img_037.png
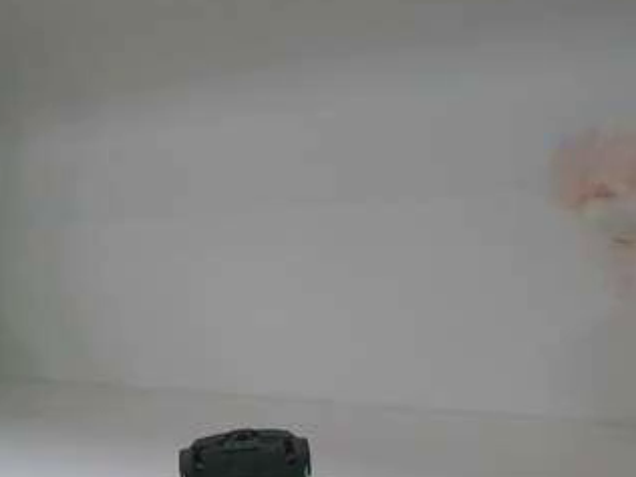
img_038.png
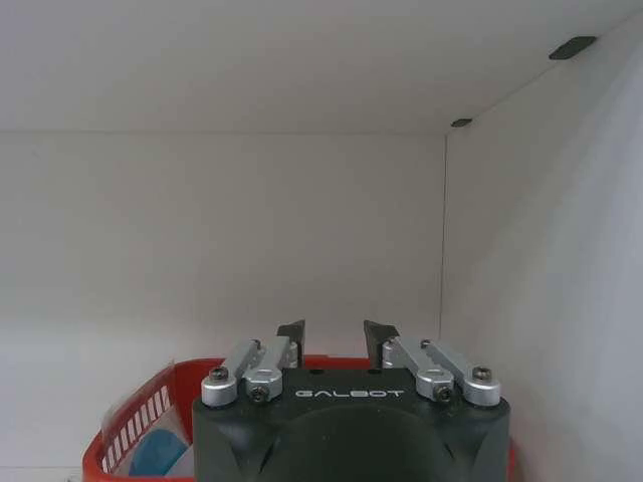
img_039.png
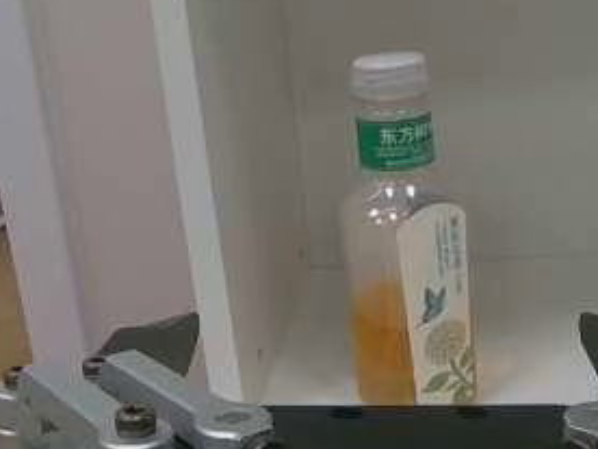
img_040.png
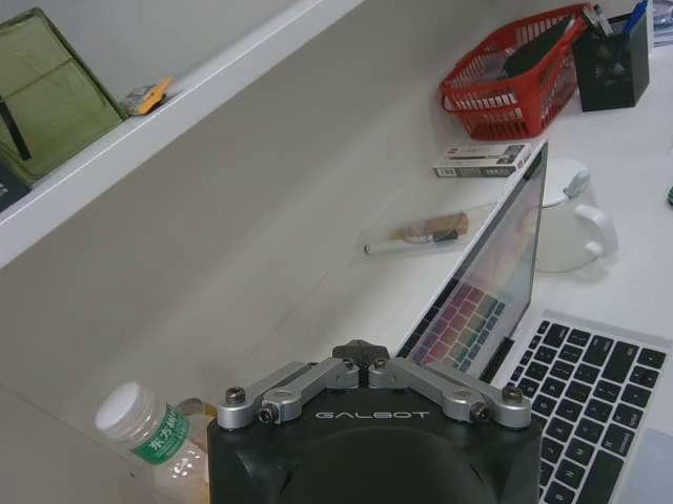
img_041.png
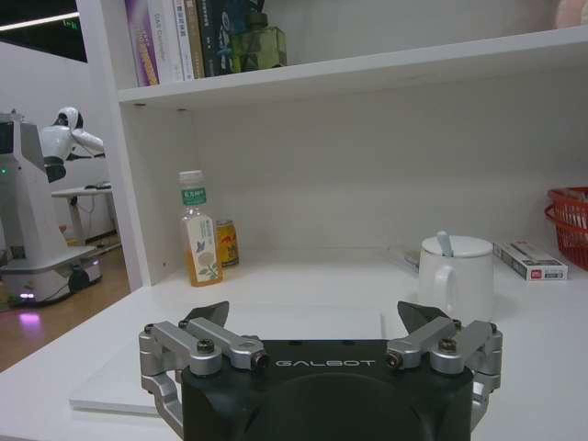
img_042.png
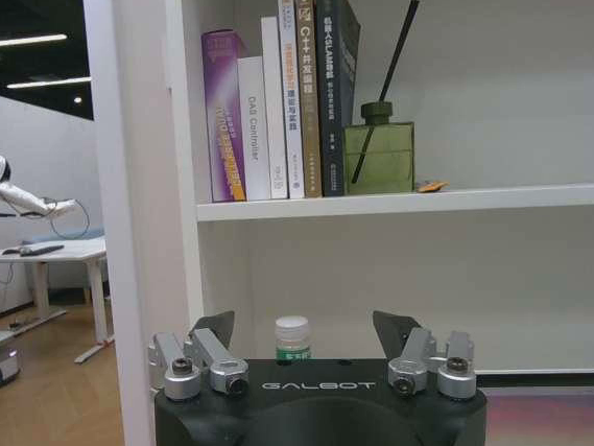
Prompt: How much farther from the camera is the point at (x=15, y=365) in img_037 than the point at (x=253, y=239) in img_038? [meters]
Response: 0.122

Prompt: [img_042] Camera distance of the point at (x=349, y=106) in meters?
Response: 0.575

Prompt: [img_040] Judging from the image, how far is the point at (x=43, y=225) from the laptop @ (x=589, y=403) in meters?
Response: 0.403

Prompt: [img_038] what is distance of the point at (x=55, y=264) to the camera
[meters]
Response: 0.378

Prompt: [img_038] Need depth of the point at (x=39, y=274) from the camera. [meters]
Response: 0.378

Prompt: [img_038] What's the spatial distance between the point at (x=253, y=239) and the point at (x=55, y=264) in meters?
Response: 0.194

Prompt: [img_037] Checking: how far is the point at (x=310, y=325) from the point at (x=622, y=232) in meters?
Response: 0.209

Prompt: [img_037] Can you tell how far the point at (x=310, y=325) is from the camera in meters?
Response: 0.400

